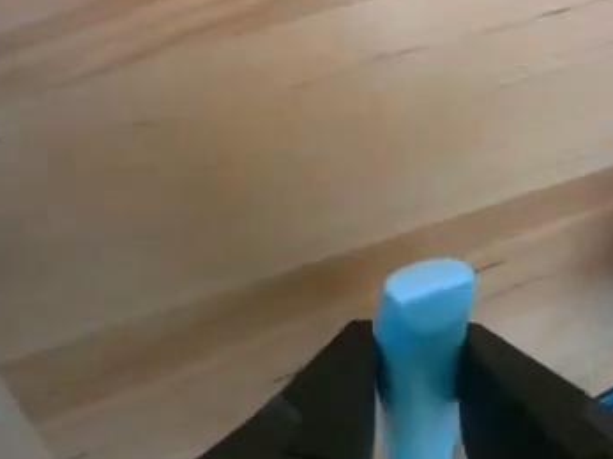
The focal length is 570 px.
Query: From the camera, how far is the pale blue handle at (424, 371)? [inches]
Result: 3.7 inches
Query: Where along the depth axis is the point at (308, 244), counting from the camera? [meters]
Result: 0.112 meters
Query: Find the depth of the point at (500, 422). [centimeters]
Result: 7.3 centimeters
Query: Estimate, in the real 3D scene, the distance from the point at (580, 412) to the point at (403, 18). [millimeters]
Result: 68 millimeters
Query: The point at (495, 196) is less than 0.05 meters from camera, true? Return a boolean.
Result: False
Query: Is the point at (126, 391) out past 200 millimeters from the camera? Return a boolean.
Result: False
